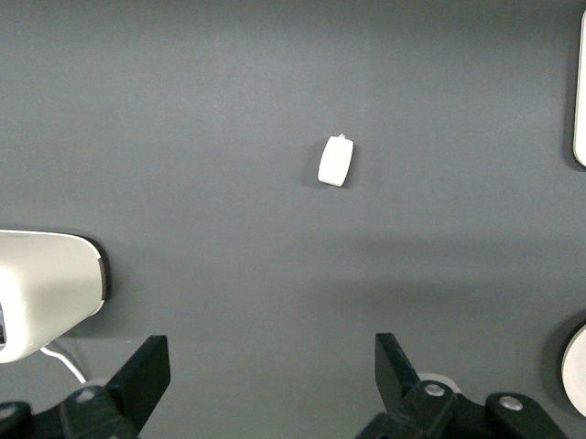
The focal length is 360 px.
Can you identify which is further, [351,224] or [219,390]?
[219,390]

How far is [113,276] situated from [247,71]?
15.06 inches

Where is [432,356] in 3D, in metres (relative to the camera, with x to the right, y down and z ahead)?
(0.213, 0.207, 0.549)

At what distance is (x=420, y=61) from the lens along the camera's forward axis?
473mm

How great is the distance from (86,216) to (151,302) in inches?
6.69

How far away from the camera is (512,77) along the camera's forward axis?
46.7 centimetres

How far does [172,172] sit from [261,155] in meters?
0.137

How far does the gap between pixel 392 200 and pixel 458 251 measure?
0.123 meters

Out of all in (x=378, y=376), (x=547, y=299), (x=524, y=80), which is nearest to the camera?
(x=378, y=376)

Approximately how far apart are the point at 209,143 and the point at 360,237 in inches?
10.28

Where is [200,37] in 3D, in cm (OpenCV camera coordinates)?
(-13.4, -26.0, 49.1)

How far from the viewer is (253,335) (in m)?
0.569

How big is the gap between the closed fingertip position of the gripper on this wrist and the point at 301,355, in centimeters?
43.1

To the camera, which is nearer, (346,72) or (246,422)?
(346,72)

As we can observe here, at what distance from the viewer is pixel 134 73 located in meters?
0.508

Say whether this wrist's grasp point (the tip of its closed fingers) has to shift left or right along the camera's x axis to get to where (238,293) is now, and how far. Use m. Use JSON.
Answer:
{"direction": "left", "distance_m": 0.080}

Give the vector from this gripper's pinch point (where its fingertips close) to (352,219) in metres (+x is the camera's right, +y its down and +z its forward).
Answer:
(0.093, -0.067, 0.357)

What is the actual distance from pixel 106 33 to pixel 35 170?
9.35 inches

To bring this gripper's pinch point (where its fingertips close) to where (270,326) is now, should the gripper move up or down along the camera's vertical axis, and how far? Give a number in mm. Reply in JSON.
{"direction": "down", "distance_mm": 101}

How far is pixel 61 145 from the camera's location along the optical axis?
1.761 feet

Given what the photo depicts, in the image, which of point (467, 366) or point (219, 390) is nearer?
point (467, 366)

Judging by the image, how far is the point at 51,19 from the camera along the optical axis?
50.4 centimetres

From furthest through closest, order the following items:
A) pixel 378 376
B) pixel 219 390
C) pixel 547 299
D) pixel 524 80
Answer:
pixel 219 390
pixel 547 299
pixel 524 80
pixel 378 376

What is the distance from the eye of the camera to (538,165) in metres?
0.484

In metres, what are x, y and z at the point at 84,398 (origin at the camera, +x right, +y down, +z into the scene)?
(-0.063, 0.052, 0.104)

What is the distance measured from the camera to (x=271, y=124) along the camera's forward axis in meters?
0.506

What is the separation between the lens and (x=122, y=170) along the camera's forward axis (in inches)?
21.10
